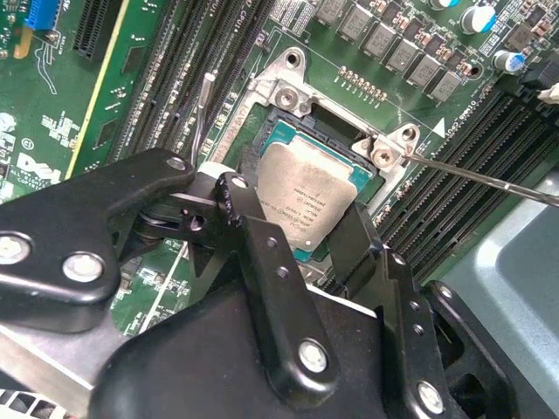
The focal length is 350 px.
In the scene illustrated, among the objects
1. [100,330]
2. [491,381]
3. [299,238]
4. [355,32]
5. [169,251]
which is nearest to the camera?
[100,330]

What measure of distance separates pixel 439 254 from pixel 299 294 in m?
0.123

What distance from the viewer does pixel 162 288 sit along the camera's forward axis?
0.188 metres

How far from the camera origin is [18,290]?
0.170 ft

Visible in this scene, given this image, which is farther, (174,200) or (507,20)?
(507,20)

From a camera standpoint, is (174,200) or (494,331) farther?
(494,331)

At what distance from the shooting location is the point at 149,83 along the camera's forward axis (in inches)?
5.34

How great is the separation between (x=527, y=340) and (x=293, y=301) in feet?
0.368

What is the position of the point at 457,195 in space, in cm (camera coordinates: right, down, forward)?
(8.2, -0.5, 15.7)

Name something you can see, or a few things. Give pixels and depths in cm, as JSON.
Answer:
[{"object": "open socket", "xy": [328, 134], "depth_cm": 14.5}, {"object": "thin socket lever", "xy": [478, 177], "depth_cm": 10.4}, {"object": "cpu", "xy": [307, 195], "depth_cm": 14.3}]

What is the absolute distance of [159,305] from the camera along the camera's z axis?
19.4 cm

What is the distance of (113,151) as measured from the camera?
5.84 inches

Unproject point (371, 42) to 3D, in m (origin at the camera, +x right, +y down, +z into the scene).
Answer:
(0.034, -0.059, 0.123)

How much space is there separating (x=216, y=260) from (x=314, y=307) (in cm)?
3.7

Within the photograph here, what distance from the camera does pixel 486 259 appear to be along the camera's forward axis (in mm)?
164

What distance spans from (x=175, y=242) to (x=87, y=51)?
0.299ft

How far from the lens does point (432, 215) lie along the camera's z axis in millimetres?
161

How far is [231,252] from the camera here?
90 mm
